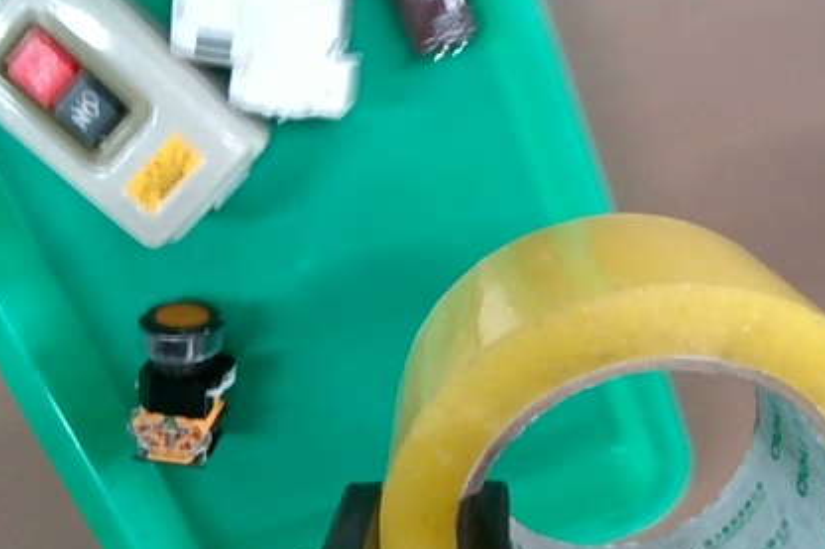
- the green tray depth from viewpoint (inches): 12.9
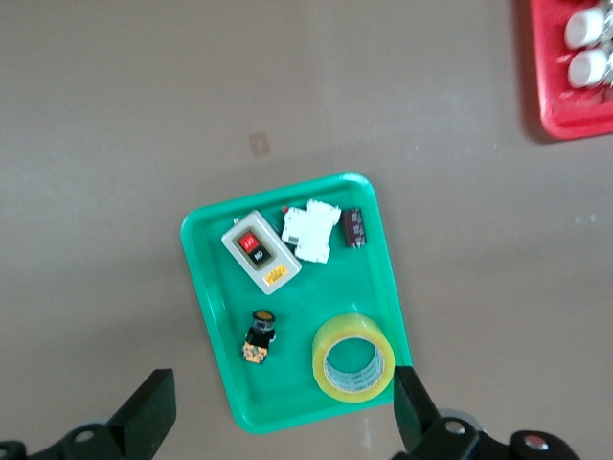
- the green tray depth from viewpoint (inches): 21.6
